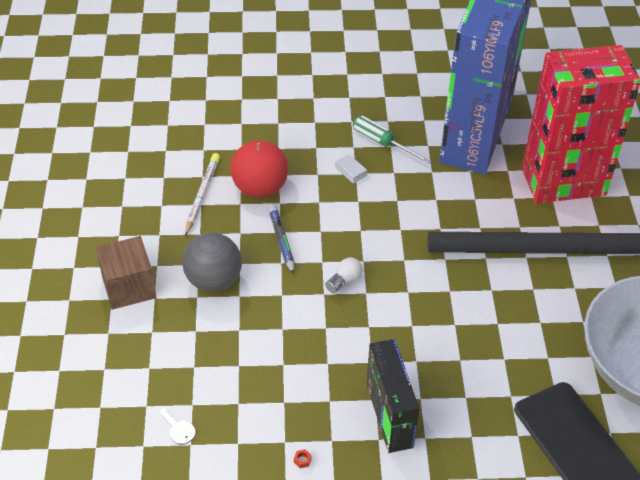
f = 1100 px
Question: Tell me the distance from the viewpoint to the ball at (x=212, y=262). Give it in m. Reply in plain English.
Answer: Roughly 1.21 meters.

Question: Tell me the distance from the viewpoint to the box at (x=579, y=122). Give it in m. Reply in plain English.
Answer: Roughly 1.26 meters.

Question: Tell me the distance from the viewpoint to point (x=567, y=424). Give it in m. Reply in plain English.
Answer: Roughly 1.13 meters.

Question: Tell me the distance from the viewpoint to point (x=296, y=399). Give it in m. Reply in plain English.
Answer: Roughly 1.16 meters.

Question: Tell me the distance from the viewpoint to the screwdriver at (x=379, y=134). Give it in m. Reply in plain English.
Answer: Roughly 1.40 meters.

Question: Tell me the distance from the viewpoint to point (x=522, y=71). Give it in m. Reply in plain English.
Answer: Roughly 1.52 meters.

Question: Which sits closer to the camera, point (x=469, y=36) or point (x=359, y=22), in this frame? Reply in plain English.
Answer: Closer: point (x=469, y=36)

